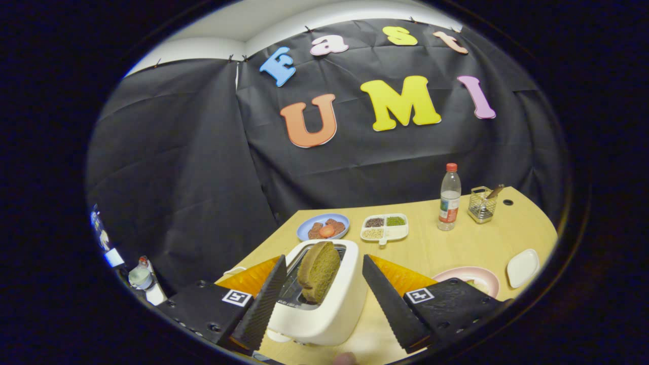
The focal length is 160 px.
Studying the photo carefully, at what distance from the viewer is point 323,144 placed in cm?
83.1

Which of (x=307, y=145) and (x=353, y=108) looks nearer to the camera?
(x=353, y=108)

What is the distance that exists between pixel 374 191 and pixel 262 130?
742mm

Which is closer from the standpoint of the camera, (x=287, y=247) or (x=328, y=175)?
(x=287, y=247)

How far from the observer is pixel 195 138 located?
22.88 inches

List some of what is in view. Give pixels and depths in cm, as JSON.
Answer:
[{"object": "toaster", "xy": [324, 304], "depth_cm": 13.3}, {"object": "table", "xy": [431, 248], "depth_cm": 35.9}]

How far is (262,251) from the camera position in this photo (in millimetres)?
524

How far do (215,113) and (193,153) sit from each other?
11.52 inches

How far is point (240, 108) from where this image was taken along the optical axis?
0.794 meters

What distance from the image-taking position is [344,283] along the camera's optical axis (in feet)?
0.546

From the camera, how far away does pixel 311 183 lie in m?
0.898

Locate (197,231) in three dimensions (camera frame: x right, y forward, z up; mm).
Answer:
(-643, 569, -263)

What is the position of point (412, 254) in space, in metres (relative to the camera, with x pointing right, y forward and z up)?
(0.225, 0.361, -0.216)

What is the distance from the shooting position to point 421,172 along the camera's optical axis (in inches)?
28.62

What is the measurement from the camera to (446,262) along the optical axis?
0.917 ft

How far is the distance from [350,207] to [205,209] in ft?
2.537

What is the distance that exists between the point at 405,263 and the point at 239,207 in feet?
2.717
